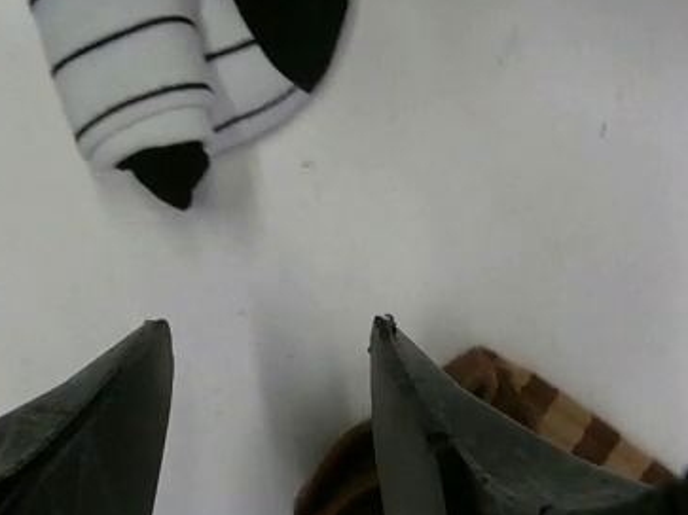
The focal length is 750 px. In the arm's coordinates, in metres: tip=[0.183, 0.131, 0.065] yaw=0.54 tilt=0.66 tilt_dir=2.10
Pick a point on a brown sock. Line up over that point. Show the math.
Brown sock: at (525, 396)
Spot straight below the gripper: (274, 268)
Error right in the picture ≈ 0.071 m
Error up in the picture ≈ -0.035 m
Picture right, in the arm's axes = (cos(yaw), sin(yaw)) = (cos(0.54), sin(0.54)) = (0.858, 0.514)
Picture up, in the arm's axes = (-sin(yaw), cos(yaw)) = (-0.514, 0.858)
Move = error right · picture right + error up · picture up = 0.071 · (0.858, 0.514) + (-0.035) · (-0.514, 0.858) = (0.079, 0.006) m
Target = tip + move = (0.183, 0.131) + (0.079, 0.006) = (0.262, 0.137) m
Distance to move = √(0.079² + 0.006²) = 0.079 m
Lined up already (within 0.02 m)? 0.079 ≥ 0.02, so no
